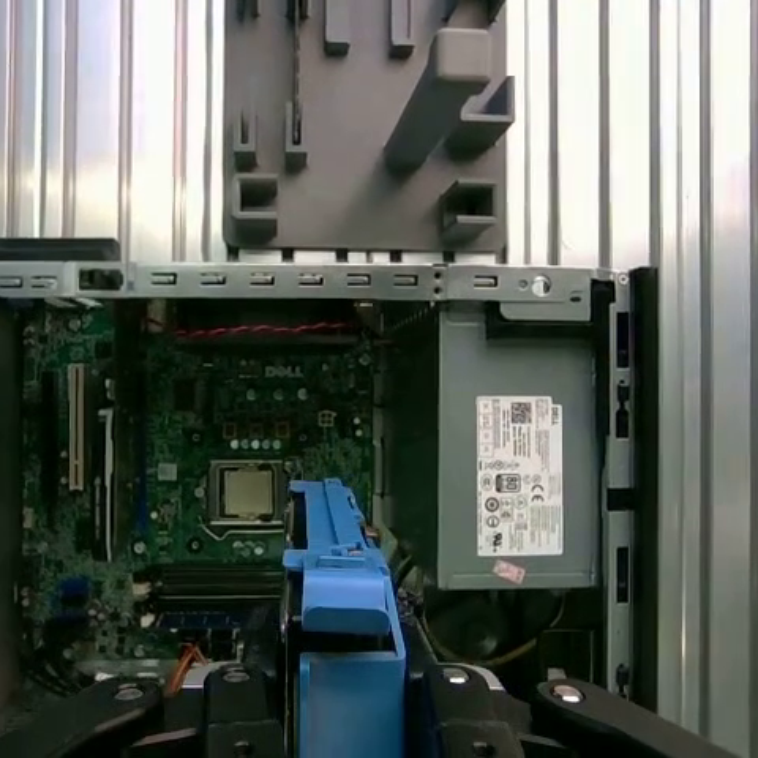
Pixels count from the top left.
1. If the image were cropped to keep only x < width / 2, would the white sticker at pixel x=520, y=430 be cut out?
yes
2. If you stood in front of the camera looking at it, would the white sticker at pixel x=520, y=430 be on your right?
no
